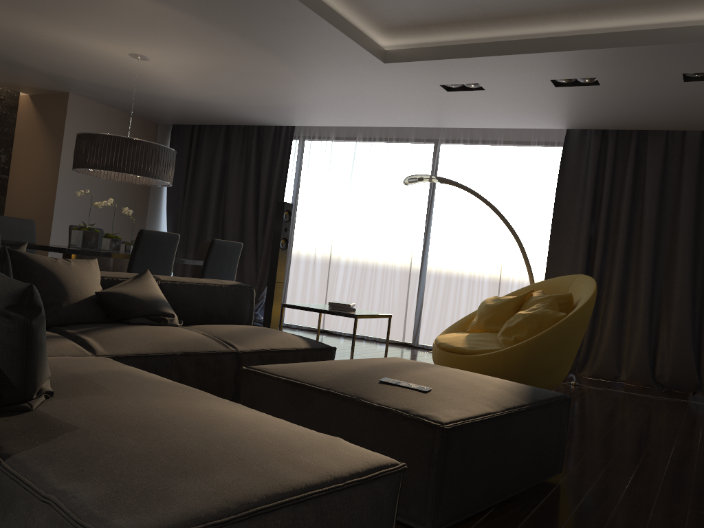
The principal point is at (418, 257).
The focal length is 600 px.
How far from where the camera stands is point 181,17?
435cm

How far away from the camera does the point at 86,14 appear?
4.50 metres

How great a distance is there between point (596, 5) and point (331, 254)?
4616 mm

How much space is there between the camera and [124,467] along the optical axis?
1.19 meters

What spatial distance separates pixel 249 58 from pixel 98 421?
13.9 feet

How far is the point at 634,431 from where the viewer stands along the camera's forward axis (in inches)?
155

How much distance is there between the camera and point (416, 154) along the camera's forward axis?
7.29 metres

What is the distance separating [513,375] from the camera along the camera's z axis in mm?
4006

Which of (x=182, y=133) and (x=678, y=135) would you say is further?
(x=182, y=133)

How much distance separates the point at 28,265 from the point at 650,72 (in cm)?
407

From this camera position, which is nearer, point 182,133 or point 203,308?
point 203,308

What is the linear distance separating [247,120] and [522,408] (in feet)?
19.9

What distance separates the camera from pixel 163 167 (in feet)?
17.2

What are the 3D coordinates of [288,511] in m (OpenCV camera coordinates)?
(-0.26, 0.50, 1.19)

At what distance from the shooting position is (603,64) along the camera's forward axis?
4344mm

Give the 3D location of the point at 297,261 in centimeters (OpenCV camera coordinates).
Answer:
(-157, 5, 781)

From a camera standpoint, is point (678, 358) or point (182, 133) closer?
point (678, 358)

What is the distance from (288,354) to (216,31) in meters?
2.72

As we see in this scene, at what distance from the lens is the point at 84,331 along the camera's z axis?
2.67 m

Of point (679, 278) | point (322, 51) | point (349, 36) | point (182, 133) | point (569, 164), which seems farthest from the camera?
point (182, 133)

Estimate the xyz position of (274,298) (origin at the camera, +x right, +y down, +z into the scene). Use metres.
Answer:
(-1.03, 0.29, 4.34)

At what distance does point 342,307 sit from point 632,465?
1.97m

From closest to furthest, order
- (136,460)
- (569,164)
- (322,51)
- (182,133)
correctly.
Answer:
(136,460) → (322,51) → (569,164) → (182,133)
